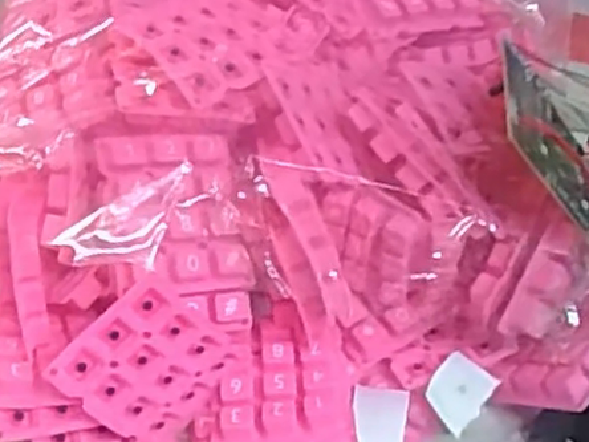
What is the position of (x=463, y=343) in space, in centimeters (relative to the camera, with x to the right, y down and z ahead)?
(6.8, 4.9, 35.9)

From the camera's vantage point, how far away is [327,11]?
36.7cm

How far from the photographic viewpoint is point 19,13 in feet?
1.166

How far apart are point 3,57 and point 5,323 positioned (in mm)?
107

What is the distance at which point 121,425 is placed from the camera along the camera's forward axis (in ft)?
0.992

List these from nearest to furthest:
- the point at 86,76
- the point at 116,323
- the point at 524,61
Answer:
the point at 116,323 → the point at 86,76 → the point at 524,61

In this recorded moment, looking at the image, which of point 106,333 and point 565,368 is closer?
point 106,333

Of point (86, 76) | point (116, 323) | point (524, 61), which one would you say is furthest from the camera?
point (524, 61)

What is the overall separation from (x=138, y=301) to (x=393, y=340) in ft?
0.380

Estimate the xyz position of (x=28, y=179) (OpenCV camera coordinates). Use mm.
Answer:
(-96, -15, 309)

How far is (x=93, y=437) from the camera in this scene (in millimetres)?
314

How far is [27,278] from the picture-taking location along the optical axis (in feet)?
0.944

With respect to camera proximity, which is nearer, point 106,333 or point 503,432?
point 106,333

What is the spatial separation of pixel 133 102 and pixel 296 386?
117mm

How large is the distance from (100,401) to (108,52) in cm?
12.6

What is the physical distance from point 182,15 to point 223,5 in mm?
20

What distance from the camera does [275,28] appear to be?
336 millimetres

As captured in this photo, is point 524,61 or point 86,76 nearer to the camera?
point 86,76

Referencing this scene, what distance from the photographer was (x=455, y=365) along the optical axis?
0.346 meters

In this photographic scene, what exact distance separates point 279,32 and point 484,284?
122 millimetres

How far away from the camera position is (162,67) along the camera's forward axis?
309 millimetres

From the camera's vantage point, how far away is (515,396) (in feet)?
1.141

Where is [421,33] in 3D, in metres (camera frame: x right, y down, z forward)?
(0.054, -0.081, 0.382)
